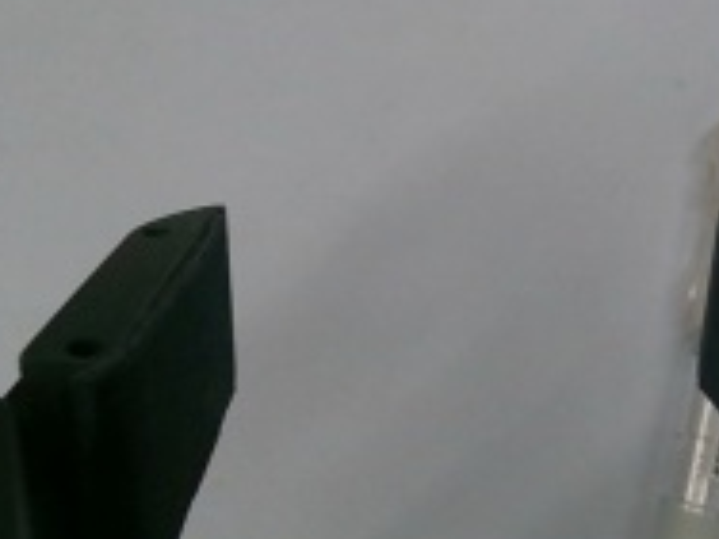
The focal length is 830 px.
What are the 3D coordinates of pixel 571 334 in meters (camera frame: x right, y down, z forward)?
(0.046, 0.014, 0.176)

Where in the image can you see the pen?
(717, 433)

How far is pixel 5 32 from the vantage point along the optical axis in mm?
259

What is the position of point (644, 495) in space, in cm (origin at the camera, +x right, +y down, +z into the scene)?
(5.7, 4.5, 16.1)

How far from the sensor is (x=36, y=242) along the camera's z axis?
230 mm

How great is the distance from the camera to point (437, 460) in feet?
0.580

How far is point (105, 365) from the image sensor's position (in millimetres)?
73

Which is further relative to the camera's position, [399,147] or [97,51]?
[97,51]

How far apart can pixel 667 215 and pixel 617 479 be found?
0.189 feet

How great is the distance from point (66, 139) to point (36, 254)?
0.112 ft

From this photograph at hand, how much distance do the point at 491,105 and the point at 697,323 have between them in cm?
7.1

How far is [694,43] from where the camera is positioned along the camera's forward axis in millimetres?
187

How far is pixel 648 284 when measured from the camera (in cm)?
17.4

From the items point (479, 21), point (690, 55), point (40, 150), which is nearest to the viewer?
point (690, 55)

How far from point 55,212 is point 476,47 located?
12.2 cm

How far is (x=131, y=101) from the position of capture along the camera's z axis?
0.770 feet

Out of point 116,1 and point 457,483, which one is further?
point 116,1

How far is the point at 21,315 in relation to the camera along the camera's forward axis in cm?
22.4
